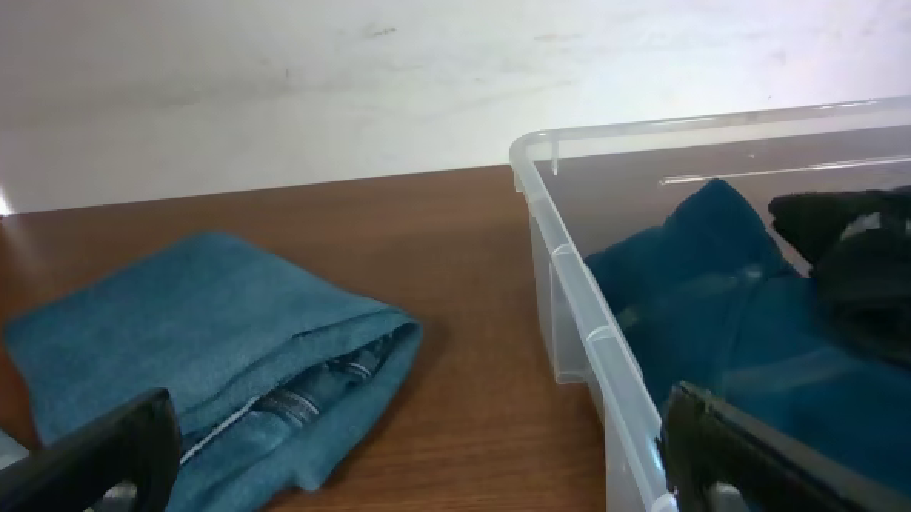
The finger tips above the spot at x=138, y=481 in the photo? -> Yes.
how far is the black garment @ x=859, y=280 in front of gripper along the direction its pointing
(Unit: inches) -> 5.2 in.
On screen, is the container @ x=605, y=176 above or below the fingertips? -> Above.
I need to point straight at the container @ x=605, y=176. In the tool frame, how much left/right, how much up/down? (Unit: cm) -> 11.7 cm to the right and 3.5 cm down.
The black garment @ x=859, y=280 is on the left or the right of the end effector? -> Right.
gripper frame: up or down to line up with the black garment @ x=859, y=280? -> Down.
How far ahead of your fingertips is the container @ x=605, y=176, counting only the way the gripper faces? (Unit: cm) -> 23.9 cm.
